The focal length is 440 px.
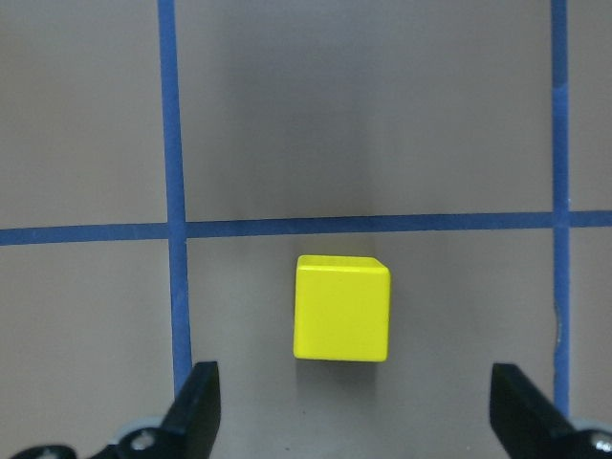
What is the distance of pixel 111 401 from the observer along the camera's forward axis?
0.908 feet

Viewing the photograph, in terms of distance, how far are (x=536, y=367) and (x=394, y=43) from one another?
22.0 centimetres

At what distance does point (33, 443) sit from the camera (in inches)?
10.94

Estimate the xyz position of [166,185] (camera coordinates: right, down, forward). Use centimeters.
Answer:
(-8.7, -2.8, 27.2)

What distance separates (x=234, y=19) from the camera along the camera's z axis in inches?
10.52

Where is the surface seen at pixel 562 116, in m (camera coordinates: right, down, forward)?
(0.156, -0.070, 0.271)

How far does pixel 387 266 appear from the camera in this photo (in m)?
0.275

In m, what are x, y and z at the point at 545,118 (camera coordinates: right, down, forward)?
(0.145, -0.069, 0.272)

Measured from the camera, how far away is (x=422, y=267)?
27.5cm

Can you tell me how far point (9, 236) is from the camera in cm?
27.1

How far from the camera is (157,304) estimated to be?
0.901 ft

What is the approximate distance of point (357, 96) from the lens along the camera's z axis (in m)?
0.270

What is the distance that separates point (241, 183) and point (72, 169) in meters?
0.103

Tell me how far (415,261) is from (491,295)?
0.171 ft

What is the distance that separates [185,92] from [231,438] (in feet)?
0.710

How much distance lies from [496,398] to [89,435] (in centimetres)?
25.2

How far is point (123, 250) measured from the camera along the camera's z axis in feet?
0.896

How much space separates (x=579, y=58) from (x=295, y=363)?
257 mm
